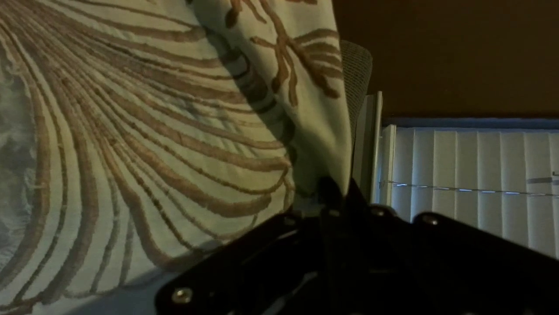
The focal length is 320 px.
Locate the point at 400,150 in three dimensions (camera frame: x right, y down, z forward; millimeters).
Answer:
(294, -21, 791)

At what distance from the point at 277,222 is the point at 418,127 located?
0.761 metres

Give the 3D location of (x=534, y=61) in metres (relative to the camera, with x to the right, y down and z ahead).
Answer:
(0.553, -0.213, 0.701)

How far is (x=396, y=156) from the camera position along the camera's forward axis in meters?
0.789

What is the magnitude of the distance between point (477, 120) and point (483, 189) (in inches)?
6.10

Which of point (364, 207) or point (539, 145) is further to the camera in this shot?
point (539, 145)

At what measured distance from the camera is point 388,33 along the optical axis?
792mm

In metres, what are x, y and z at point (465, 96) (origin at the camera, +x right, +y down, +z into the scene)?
(0.424, -0.145, 0.738)

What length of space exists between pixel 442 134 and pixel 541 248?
30.3cm

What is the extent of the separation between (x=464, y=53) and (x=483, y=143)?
21.3 cm

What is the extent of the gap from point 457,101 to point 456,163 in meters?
0.143

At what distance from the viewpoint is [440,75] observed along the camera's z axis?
0.755 metres

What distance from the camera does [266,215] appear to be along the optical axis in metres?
0.158

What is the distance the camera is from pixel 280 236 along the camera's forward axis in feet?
0.360

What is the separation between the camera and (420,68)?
2.517 ft

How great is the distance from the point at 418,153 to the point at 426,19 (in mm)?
323

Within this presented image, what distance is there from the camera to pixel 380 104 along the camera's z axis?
0.776 meters

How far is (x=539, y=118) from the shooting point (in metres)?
0.689

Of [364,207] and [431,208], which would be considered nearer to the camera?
[364,207]

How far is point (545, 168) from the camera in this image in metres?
0.683
